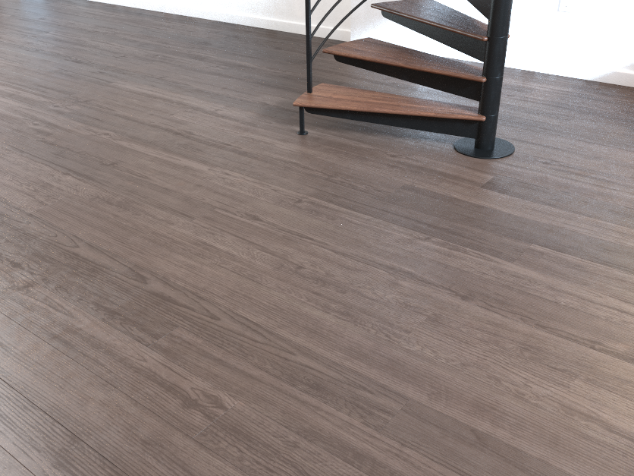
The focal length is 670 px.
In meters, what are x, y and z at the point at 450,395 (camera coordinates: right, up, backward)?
(0.37, -0.44, -1.87)

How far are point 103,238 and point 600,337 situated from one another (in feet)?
6.11

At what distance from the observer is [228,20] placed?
6.20m

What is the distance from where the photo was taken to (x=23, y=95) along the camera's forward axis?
14.4 ft

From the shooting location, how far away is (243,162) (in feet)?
11.0

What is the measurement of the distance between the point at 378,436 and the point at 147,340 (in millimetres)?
809

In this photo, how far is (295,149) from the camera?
348 centimetres

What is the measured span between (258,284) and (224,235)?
1.30ft

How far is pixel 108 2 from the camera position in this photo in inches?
282

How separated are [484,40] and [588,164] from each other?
77 cm

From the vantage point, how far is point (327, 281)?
7.83ft

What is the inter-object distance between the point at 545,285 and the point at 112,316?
1.48 meters

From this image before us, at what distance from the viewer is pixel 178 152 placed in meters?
3.47

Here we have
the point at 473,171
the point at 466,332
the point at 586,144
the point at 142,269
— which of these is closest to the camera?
the point at 466,332

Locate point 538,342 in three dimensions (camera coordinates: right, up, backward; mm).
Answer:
(681, -321, -2066)

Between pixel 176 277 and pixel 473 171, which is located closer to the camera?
pixel 176 277

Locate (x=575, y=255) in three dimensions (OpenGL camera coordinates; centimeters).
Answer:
(96, -7, -251)

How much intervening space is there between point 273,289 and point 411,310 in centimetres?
48

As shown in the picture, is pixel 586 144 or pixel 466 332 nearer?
pixel 466 332

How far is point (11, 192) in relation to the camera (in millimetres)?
3084

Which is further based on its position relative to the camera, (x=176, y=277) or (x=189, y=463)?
(x=176, y=277)

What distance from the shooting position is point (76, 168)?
3309 mm

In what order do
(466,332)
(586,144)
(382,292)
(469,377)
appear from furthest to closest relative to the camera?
(586,144), (382,292), (466,332), (469,377)
